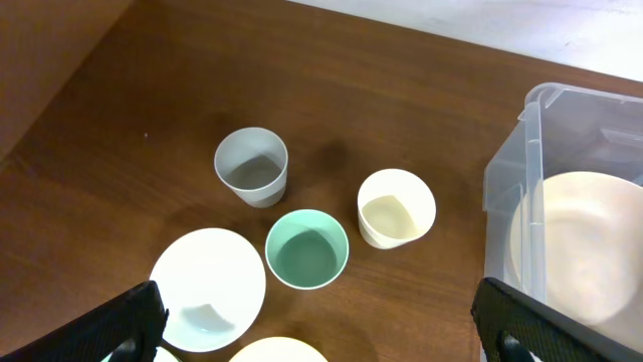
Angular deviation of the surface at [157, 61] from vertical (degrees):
90 deg
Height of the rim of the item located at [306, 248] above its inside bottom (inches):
3.0 inches
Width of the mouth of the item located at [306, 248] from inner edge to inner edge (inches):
2.8 inches
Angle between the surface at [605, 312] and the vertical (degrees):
86 deg
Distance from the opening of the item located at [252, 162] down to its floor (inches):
3.3 inches
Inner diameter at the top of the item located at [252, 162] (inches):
2.8 inches
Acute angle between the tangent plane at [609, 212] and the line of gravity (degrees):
34 deg
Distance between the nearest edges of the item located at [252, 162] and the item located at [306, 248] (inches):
1.4 inches
